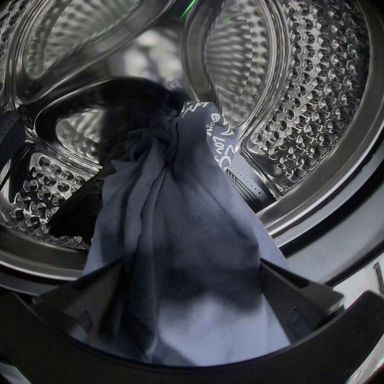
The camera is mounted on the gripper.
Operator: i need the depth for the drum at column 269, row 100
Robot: It's 21.8 cm away.
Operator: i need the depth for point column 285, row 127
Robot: It's 20.9 cm away.
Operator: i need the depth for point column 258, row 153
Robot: It's 27.0 cm away.
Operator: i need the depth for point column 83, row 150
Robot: It's 20.1 cm away.
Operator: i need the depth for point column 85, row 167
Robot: It's 21.4 cm away.
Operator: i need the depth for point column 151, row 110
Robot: It's 18.3 cm away.
